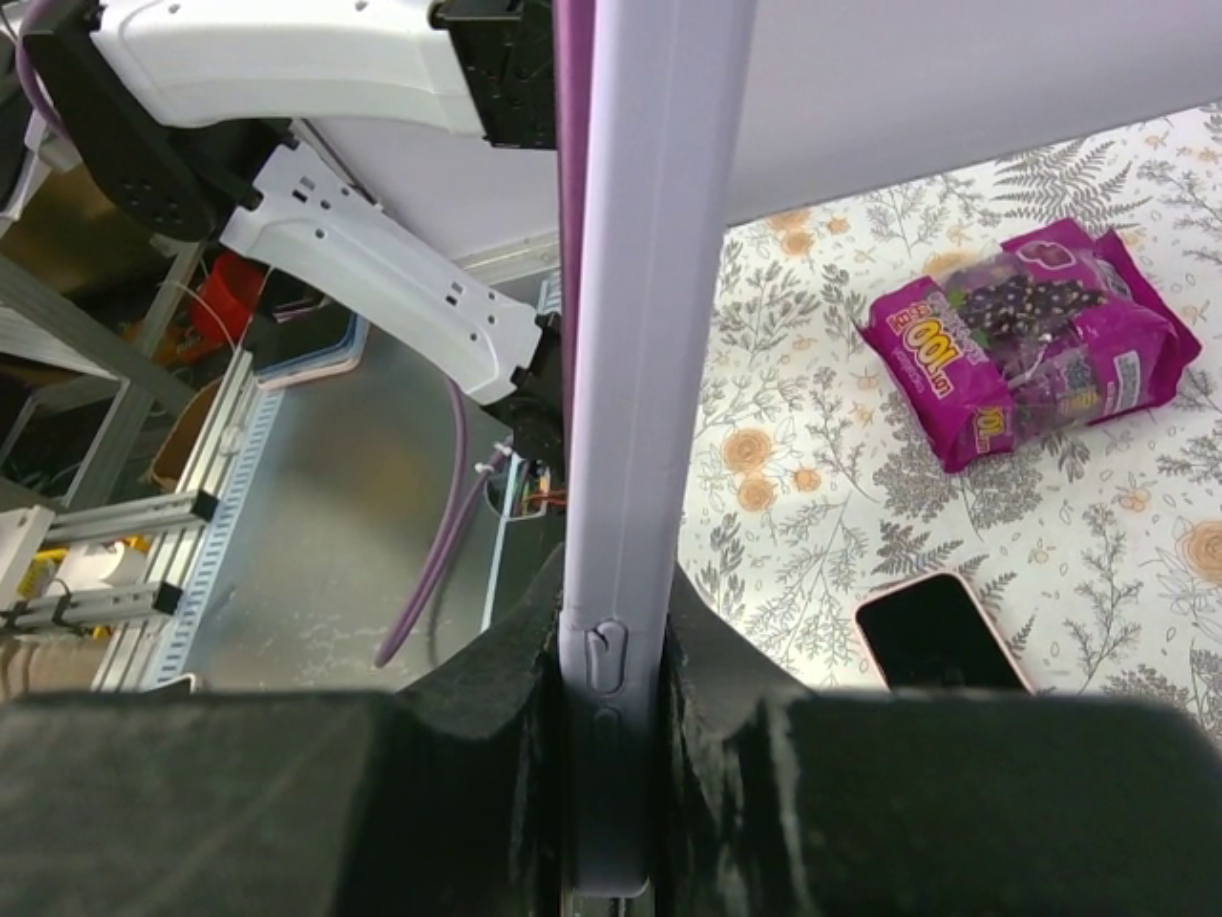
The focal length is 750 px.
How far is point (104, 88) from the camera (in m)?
0.334
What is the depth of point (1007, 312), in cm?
47.2
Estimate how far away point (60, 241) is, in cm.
262.4
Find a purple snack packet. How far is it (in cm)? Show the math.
Position in the image: (1051, 335)
Opposite edges: (908, 398), (1154, 292)
Size in pixels = sqrt((1154 - 908)**2 + (398 - 292)**2) = 268 px
Real size ~ 16.2 cm
Depth = focal length * real size / size in pixels = 750 * 16.2 / 268 = 45.3 cm
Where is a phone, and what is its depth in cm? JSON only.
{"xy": [927, 631], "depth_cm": 45.8}
